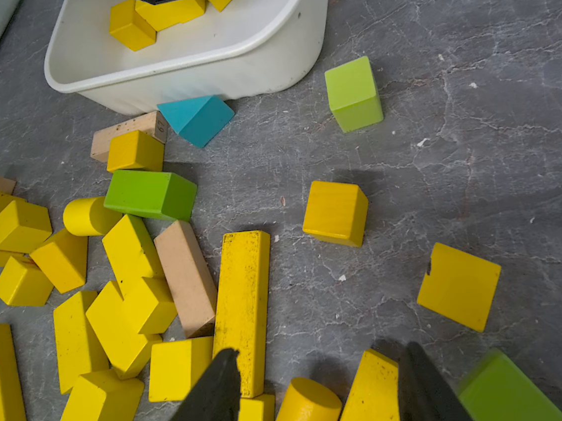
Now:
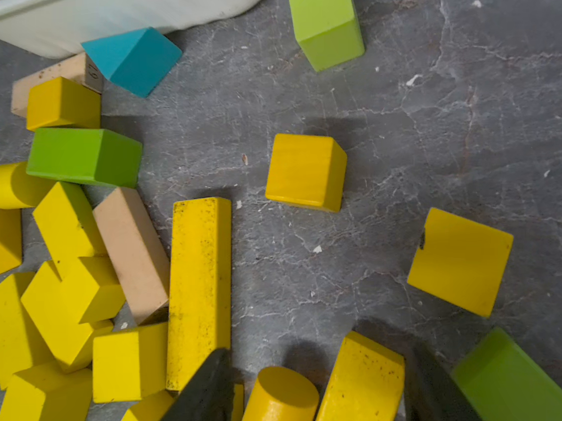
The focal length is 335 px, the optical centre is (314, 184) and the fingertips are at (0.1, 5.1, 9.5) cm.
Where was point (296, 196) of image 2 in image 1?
[329, 230]
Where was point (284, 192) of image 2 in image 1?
[319, 227]
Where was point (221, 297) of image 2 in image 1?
[260, 315]
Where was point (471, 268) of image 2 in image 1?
[467, 293]
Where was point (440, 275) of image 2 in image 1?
[442, 297]
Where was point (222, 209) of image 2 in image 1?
[264, 241]
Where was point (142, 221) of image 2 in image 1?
[194, 249]
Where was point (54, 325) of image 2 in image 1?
[113, 336]
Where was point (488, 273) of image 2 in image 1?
[481, 297]
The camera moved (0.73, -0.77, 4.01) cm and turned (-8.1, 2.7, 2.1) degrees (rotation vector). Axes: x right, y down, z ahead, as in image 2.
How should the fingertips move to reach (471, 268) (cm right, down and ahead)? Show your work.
In image 1: (467, 293)
Lens distortion: small, but non-square pixels can throw off triangulation
Estimated depth ≈ 12.4 cm
Right of the camera ≈ 5.8 cm
Down from the camera ≈ 2.9 cm
Offset = (right, down, depth) - fingertips = (5.8, 2.9, 12.4) - (0.1, 5.1, 9.5) = (5.7, -2.2, 2.9) cm
Between the fingers? no
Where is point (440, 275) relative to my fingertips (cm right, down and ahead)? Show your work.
In image 1: (442, 297)
Lens distortion: small, but non-square pixels can throw off triangulation
Estimated depth ≈ 12.7 cm
Right of the camera ≈ 4.8 cm
Down from the camera ≈ 3.3 cm
Offset = (right, down, depth) - fingertips = (4.8, 3.3, 12.7) - (0.1, 5.1, 9.5) = (4.7, -1.8, 3.2) cm
Between the fingers? no
